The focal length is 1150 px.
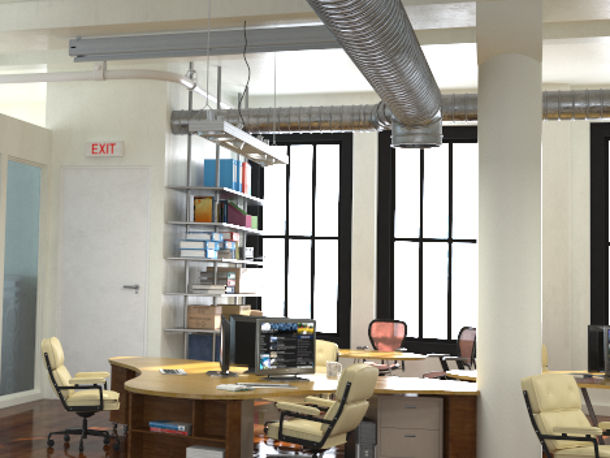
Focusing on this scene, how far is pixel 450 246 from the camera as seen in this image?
59.2 feet

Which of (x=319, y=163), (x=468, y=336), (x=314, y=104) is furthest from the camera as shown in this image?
(x=319, y=163)

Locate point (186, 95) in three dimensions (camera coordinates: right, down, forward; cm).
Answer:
(-152, -178, 1563)

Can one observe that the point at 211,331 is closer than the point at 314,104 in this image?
Yes

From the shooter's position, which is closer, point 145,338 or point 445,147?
point 145,338

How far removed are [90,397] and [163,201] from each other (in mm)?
4410

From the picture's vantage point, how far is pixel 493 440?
36.2 feet

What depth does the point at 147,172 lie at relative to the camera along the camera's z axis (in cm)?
1470

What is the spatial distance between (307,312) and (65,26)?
13.3 meters

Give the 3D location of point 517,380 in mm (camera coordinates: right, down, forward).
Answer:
(1732, 1296, 11008)

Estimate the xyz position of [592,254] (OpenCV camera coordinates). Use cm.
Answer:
(373, 32, 1764)

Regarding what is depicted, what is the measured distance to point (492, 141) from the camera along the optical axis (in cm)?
1115

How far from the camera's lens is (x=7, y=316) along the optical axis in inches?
541

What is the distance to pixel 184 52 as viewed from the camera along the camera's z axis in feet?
38.9

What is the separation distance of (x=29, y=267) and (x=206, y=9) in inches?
187

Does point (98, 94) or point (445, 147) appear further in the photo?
point (445, 147)

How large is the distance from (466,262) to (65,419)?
43.0 feet

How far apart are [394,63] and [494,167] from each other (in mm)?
1974

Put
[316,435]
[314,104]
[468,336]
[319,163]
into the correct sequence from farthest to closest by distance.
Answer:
[319,163] → [314,104] → [468,336] → [316,435]

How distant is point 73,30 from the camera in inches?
460

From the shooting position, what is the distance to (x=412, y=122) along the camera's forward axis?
12.8m

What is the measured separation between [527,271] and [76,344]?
607 centimetres

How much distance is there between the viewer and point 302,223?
24125 mm
